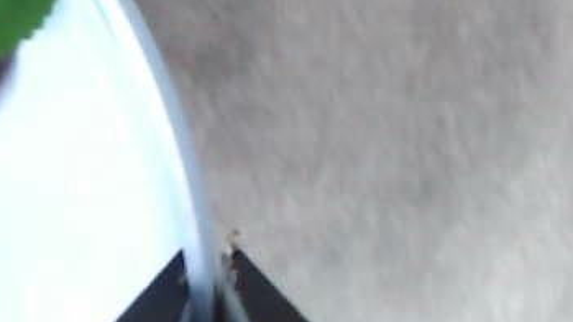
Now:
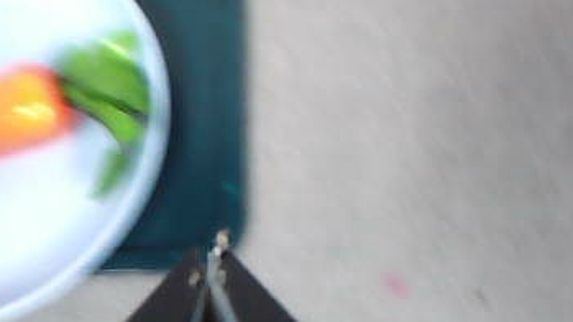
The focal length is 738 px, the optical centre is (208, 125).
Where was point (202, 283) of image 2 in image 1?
on the gripper
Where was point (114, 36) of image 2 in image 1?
out of view
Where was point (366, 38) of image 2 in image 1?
out of view
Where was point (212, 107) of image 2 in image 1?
out of view
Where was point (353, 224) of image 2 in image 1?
out of view
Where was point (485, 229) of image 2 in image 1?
out of view
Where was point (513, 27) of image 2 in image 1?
out of view
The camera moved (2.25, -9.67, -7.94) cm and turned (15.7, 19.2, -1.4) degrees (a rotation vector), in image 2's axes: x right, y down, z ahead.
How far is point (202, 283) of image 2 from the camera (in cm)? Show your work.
Match in image 1: it moves with the camera, so can't triangulate
Estimated depth ≈ 11.3 cm
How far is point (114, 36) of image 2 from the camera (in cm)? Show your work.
Match in image 1: out of view, so can't triangulate
Estimated depth ≈ 36.1 cm
